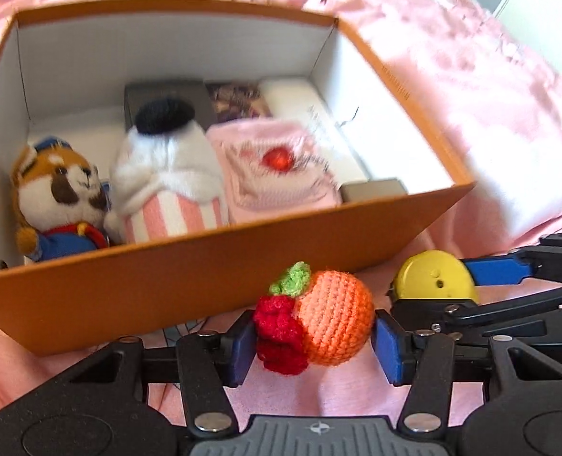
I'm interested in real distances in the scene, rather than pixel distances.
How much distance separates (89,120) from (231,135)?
0.468 ft

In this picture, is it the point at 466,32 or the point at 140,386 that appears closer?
the point at 140,386

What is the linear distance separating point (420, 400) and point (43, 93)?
33.3 centimetres

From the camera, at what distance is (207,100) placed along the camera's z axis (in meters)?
0.292

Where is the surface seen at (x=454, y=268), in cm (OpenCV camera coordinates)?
(10.6, 2.5, 20.1)

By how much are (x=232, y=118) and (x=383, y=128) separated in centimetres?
13.1

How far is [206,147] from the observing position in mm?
199

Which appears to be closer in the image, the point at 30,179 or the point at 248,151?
the point at 30,179

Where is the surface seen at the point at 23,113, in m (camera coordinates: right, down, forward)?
(-0.222, -0.096, 0.232)

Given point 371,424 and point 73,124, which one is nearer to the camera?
point 371,424

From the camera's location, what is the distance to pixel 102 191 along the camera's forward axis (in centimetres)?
20.8

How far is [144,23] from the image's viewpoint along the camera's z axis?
0.236 m

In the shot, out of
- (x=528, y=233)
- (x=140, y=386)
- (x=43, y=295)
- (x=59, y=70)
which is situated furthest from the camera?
(x=528, y=233)

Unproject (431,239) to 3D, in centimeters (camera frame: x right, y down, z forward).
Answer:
(12.7, 1.0, 28.3)

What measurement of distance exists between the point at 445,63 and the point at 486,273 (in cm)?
28.2

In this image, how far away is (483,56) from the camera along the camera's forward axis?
0.413m

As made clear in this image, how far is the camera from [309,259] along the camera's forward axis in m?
0.206

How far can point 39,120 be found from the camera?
0.259 meters

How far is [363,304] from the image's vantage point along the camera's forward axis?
0.449 feet

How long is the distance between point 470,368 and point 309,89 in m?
0.323

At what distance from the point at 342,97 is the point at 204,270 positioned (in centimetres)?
23.7

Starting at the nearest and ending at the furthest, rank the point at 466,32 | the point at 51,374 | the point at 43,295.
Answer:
the point at 43,295, the point at 51,374, the point at 466,32

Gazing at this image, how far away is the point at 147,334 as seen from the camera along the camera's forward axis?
208 mm
